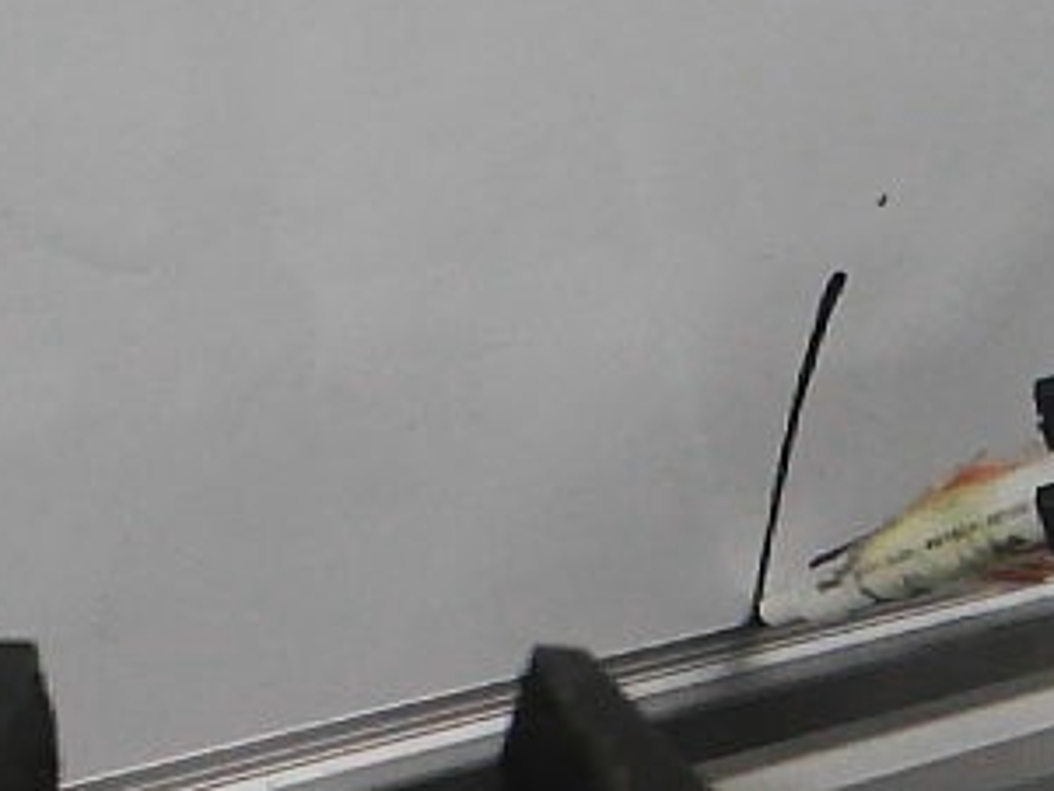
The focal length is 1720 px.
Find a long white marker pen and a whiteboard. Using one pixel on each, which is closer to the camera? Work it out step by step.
Long white marker pen: pixel (975, 530), depth ≈ 33.8 cm
Whiteboard: pixel (152, 92), depth ≈ 29.4 cm
Compare the depths: 29.4 < 33.8
Answer: whiteboard
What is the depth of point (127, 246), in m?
0.303
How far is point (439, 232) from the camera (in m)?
0.327
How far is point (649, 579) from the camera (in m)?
0.388
